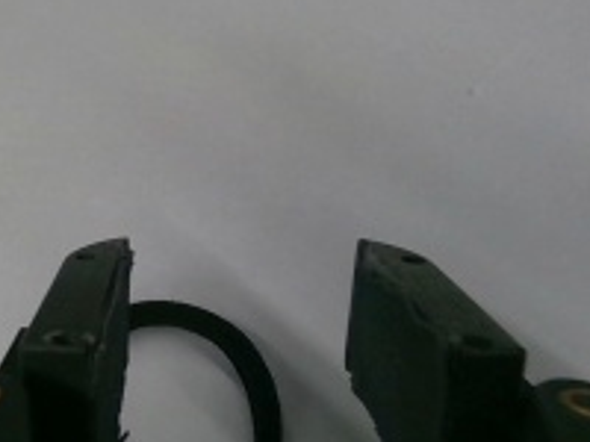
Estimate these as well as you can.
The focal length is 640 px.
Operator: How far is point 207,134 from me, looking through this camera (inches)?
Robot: 6.0
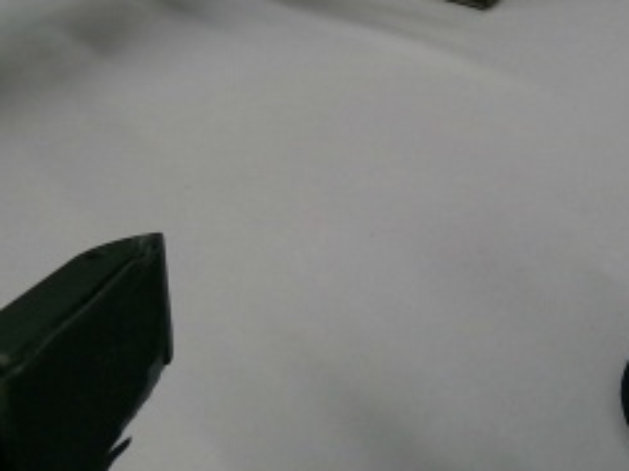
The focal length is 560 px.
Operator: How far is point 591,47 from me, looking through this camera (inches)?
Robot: 9.1
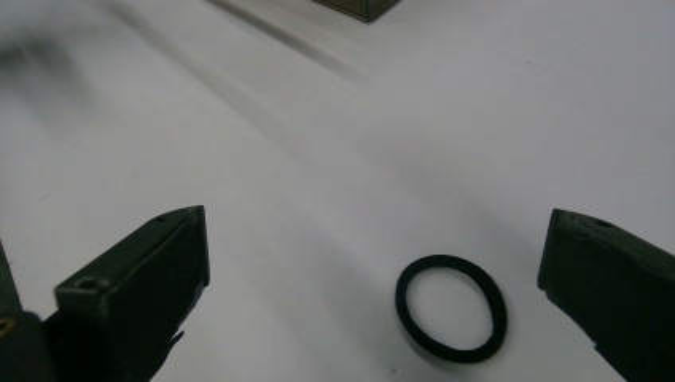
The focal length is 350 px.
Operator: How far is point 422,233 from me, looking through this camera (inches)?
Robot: 6.7
